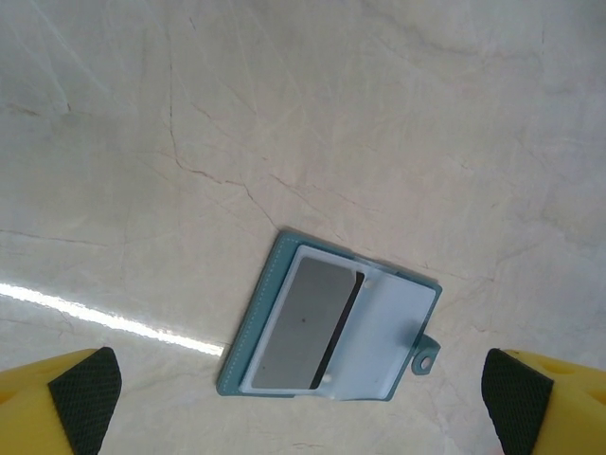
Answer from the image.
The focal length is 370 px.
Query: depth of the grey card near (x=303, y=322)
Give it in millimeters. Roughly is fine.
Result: 228
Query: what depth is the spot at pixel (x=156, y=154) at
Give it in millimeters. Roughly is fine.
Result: 168
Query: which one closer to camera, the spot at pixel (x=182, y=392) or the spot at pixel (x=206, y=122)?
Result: spot at pixel (x=206, y=122)
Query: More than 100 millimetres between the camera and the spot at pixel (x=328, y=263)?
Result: yep
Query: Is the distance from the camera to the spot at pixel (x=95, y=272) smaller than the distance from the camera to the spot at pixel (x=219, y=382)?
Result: yep
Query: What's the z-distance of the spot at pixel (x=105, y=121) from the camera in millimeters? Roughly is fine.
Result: 155
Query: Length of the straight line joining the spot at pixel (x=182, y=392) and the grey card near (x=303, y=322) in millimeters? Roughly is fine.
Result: 80
